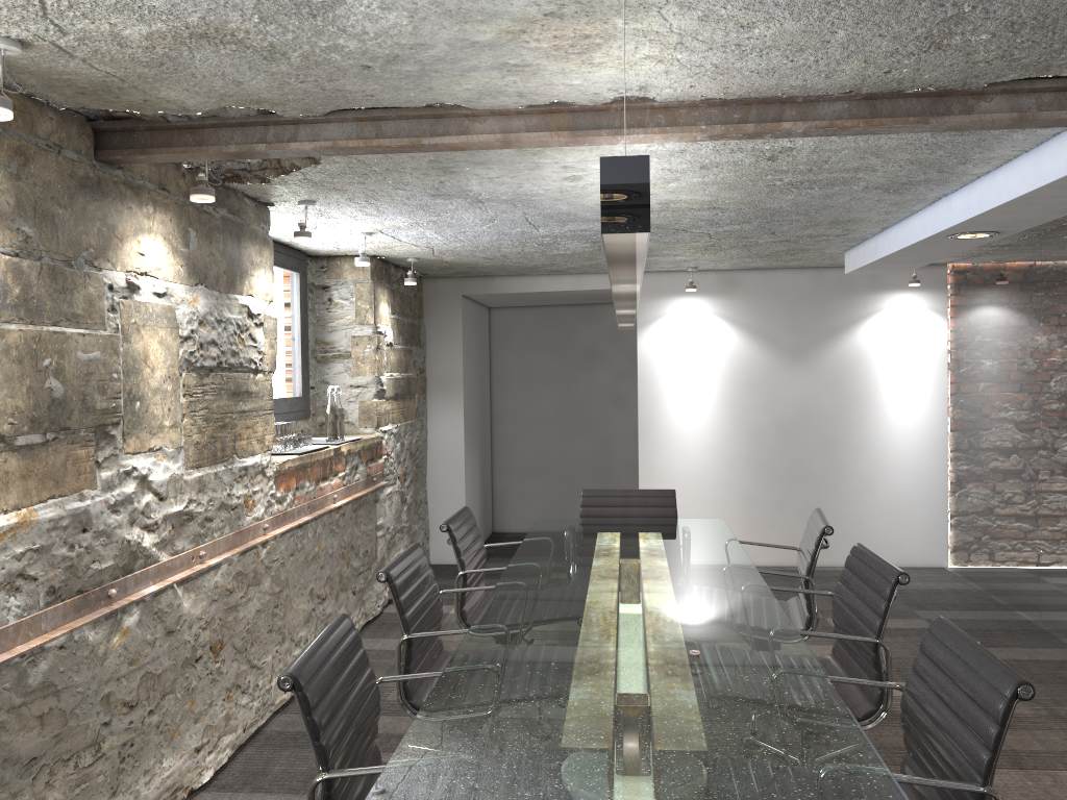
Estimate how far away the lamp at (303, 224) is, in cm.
382.7
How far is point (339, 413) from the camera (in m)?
4.986
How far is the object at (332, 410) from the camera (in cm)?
493.1
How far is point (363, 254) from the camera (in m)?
4.654
